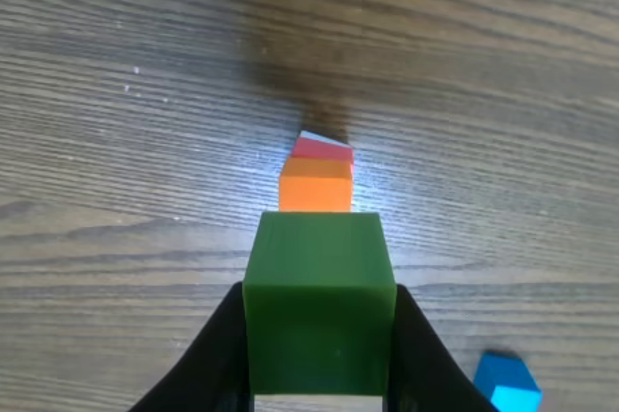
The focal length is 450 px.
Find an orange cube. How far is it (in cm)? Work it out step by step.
Location: (314, 188)
Edges: (279, 184), (351, 184)
Span in the image = 351 - 279 = 72 px
Physical span ~ 2.7 cm
Distance from the camera = focal length * physical span / span in the image = 450 * 2.7 / 72 = 16.9 cm
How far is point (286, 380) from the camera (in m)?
0.082
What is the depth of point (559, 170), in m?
0.229
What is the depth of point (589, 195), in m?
0.232
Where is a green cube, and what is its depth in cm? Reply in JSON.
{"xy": [319, 297], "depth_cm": 7.7}
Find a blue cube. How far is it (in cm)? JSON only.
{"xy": [505, 381], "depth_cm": 24.2}
